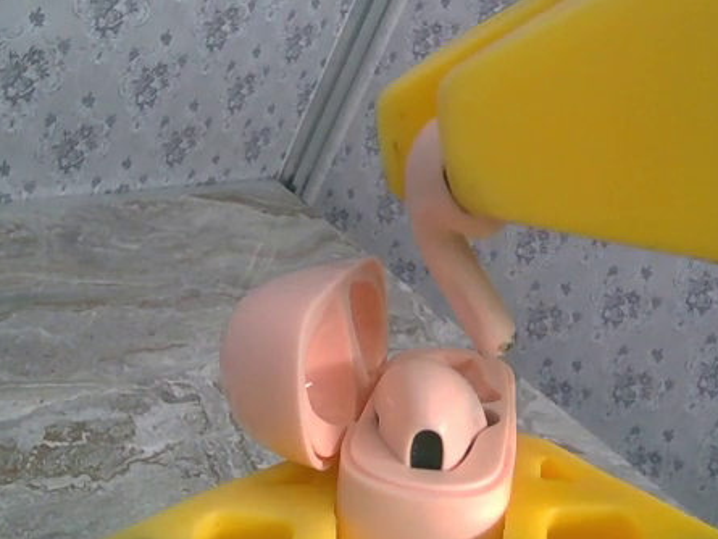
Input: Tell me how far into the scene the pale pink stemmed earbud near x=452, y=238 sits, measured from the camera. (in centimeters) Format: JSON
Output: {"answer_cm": 7.8}
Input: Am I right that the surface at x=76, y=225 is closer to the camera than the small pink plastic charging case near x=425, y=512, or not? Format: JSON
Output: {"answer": false}
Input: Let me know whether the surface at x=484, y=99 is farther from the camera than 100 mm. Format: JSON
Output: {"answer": false}
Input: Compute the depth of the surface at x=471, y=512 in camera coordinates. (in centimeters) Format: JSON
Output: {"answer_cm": 6.6}
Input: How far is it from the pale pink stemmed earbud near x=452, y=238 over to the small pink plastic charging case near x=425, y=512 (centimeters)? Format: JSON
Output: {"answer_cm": 3.2}
